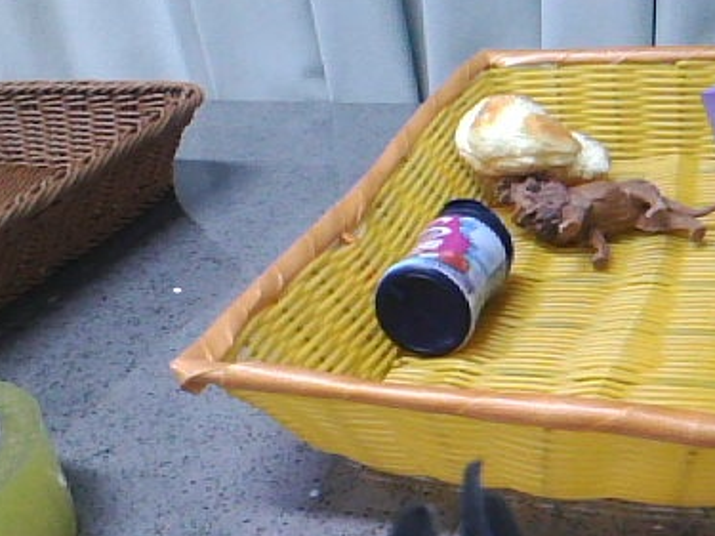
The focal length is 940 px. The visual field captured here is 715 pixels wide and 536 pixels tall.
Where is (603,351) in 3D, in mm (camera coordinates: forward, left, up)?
(419, -112, -38)

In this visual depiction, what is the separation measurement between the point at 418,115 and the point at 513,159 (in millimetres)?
73

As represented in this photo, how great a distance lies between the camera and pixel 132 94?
0.692 m

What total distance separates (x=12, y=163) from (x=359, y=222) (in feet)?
1.250

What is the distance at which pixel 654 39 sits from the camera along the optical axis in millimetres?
723

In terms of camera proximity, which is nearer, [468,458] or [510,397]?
[510,397]

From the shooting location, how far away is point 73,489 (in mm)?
401

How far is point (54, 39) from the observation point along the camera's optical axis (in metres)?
0.943

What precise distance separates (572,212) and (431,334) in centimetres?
12.4

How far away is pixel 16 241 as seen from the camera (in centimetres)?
52.9

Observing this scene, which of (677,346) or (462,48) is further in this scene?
(462,48)

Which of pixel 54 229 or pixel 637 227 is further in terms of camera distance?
pixel 54 229

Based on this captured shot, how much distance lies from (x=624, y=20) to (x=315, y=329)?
440 mm

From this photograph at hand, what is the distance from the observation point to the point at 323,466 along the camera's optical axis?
389 millimetres

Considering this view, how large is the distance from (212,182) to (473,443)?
431 mm

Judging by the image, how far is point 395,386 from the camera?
31.0 centimetres

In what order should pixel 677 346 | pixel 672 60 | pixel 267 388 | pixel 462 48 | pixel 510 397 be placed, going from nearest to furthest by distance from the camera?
pixel 510 397, pixel 267 388, pixel 677 346, pixel 672 60, pixel 462 48

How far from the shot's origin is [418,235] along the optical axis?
504mm

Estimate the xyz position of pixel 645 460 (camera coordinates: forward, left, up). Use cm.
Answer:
(29.3, -9.2, -6.2)

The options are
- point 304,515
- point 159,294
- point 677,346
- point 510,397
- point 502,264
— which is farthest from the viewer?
point 159,294

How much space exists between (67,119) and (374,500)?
46.1 centimetres

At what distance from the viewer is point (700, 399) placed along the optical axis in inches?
14.91

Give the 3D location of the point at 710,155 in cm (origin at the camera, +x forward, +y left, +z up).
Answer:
(59.1, -22.6, 7.2)
